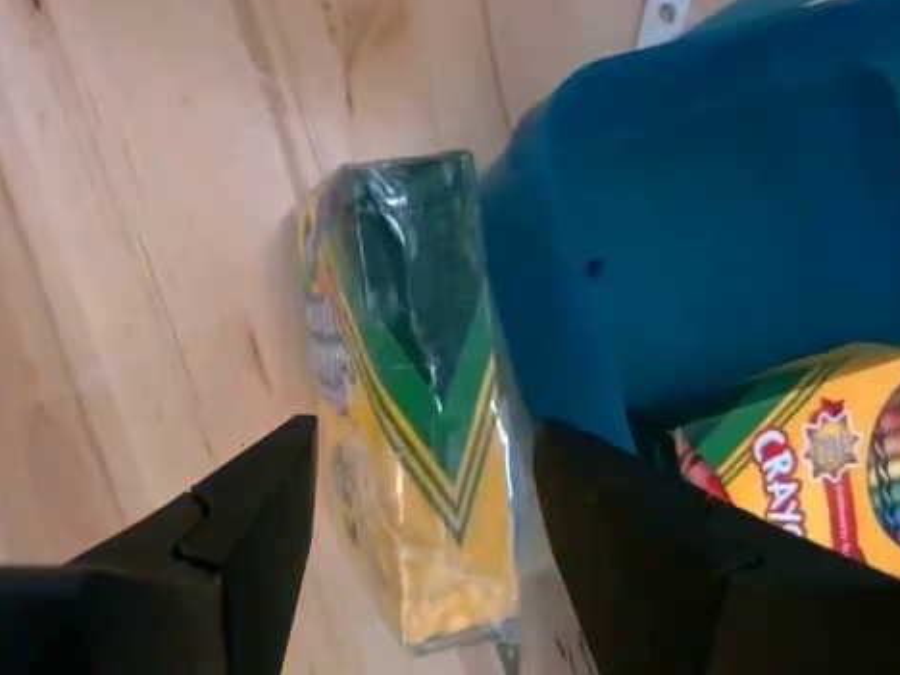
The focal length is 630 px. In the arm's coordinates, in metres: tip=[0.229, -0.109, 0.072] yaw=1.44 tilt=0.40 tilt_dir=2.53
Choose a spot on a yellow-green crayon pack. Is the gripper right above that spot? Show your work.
Yellow-green crayon pack: at (406, 427)
Spot straight below the gripper: (405, 426)
Gap right in the image ≈ 0.000 m
Gap up in the image ≈ -0.001 m
Image right, in the arm's axes = (cos(yaw), sin(yaw)) = (cos(1.44), sin(1.44)) = (0.130, 0.991)
Image up, in the arm's axes = (-sin(yaw), cos(yaw)) = (-0.991, 0.130)
Move = gap right × image right + gap up × image up = 0.000 × (0.130, 0.991) + (-0.001) × (-0.991, 0.130) = (0.001, 0.000) m
Goal = tip + move = (0.229, -0.109) + (0.001, 0.000) = (0.230, -0.109) m
Distance to move = √(0.001² + 0.000²) = 0.001 m
Lined up (within 0.02 m)? 0.001 < 0.02, so yes
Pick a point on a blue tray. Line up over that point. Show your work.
Blue tray: at (714, 214)
Spot straight below the gripper: (405, 426)
Gap right in the image ≈ 0.128 m
Gap up in the image ≈ 0.059 m
Image right, in the arm's axes = (cos(yaw), sin(yaw)) = (cos(1.44), sin(1.44)) = (0.130, 0.991)
Image up, in the arm's axes = (-sin(yaw), cos(yaw)) = (-0.991, 0.130)
Move = gap right × image right + gap up × image up = 0.128 × (0.130, 0.991) + 0.059 × (-0.991, 0.130) = (-0.042, 0.135) m
Goal = tip + move = (0.229, -0.109) + (-0.042, 0.135) = (0.187, 0.026) m
Distance to move = √((-0.042)² + 0.135²) = 0.141 m
Lined up to begin with (within 0.02 m)? 0.141 ≥ 0.02, so no
